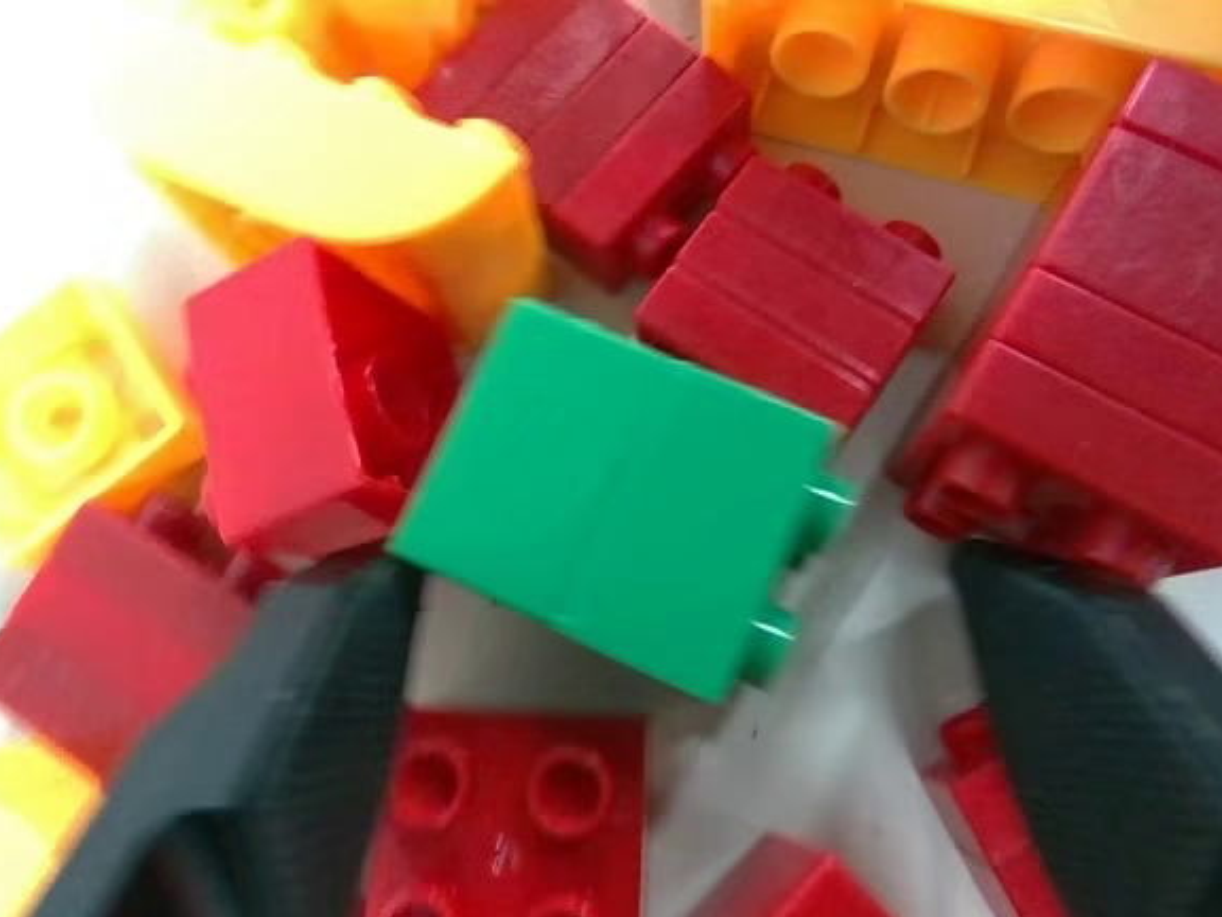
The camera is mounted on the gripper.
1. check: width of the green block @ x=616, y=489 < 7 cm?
Yes
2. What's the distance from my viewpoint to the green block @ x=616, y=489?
Maybe 84 mm.
